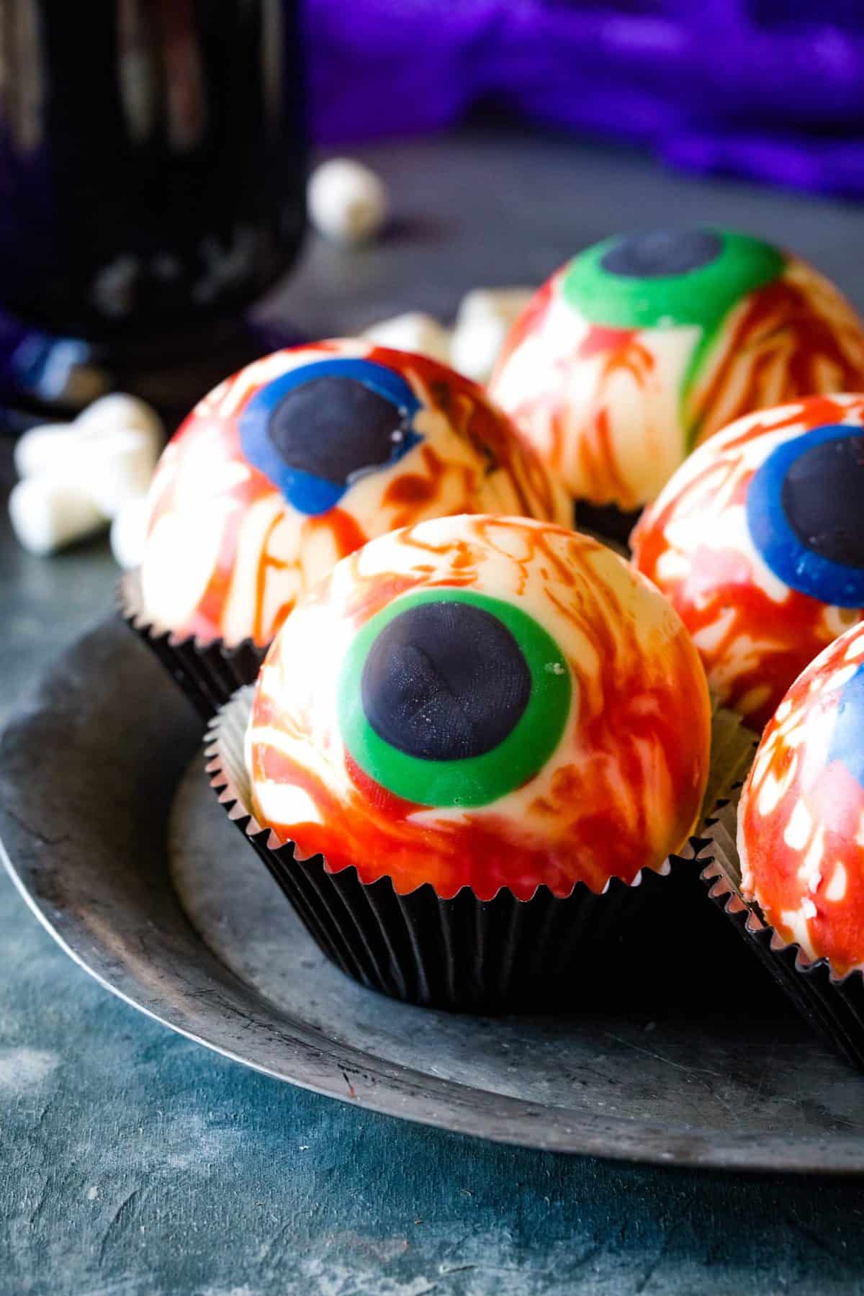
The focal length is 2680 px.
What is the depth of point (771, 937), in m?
0.34
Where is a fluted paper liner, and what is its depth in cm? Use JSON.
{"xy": [446, 929], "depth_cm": 35.1}
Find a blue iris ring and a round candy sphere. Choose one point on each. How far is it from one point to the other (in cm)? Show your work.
Blue iris ring: at (322, 435), depth ≈ 39.4 cm
Round candy sphere: at (482, 714), depth ≈ 34.1 cm
Gap in the image plane ≈ 4.5 cm
Depth gap = 39.4 - 34.1 = 5.3 cm
Distance = sqrt(gap in the image plane^2 + depth gap^2) = sqrt(4.5^2 + 5.3^2) = 7.0 cm
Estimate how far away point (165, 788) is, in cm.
42.1
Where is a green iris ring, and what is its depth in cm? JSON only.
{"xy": [469, 769], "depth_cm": 34.1}
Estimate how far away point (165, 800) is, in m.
0.42
